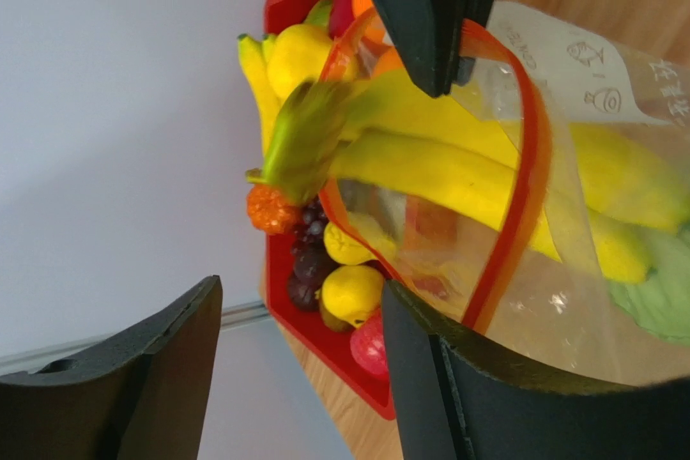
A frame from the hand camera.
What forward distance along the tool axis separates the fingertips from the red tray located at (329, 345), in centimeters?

14.4

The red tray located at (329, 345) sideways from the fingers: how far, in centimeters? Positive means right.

+2.9

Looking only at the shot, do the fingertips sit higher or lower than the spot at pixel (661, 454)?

higher

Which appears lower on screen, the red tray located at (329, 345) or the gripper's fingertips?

the red tray located at (329, 345)

